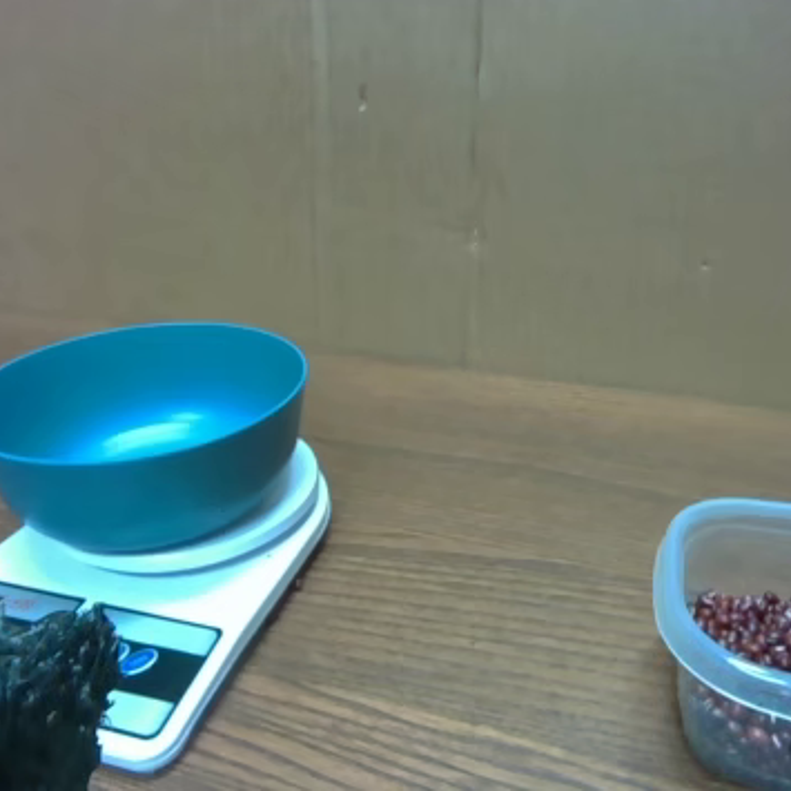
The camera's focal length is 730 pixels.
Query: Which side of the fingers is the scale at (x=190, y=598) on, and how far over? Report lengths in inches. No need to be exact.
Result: 5 in to the left
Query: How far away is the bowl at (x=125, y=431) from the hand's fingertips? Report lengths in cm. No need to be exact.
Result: 40 cm
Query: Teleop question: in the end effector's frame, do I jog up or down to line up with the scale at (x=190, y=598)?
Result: down
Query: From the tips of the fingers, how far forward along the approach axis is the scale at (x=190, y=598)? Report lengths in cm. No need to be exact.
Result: 19 cm
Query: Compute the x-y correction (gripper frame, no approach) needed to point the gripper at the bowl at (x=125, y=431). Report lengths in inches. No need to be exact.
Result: 8 in to the left, 5 in down
